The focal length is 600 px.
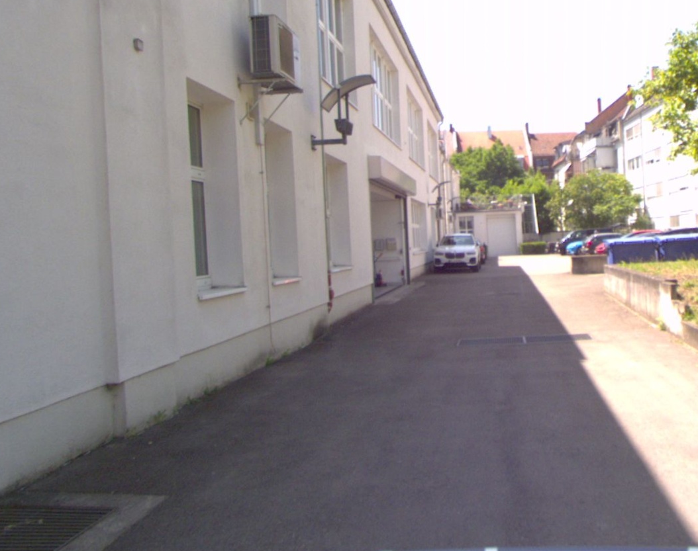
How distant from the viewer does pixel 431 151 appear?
31810 millimetres

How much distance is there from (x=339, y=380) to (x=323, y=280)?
332 centimetres

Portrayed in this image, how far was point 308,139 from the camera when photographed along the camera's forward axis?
34.5 feet

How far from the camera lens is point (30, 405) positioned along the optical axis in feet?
15.4

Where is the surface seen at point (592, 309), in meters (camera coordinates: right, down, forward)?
(5.21, 0.77, 12.12)

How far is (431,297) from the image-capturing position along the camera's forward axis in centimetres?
1761

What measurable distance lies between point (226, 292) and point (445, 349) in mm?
3480

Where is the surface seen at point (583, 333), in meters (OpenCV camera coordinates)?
(4.05, 1.01, 9.84)

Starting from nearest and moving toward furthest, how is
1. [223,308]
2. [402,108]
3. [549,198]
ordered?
[223,308], [402,108], [549,198]

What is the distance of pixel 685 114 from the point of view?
375 inches

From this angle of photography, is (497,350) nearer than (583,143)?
Yes

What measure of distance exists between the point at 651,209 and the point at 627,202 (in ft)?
9.49

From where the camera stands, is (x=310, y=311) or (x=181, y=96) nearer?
(x=181, y=96)

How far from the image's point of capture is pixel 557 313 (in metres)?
12.1

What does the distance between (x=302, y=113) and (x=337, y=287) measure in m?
3.68

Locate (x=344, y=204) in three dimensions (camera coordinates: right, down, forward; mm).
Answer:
(22, -1557, 13488)

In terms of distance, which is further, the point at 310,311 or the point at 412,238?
the point at 412,238

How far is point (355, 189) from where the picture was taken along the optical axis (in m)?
14.1

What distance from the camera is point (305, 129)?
34.2 ft

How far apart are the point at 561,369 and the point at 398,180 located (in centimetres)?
1104

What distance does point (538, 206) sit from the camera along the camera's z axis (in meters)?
58.9

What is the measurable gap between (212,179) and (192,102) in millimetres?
1021

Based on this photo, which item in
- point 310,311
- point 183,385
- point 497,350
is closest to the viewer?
point 183,385
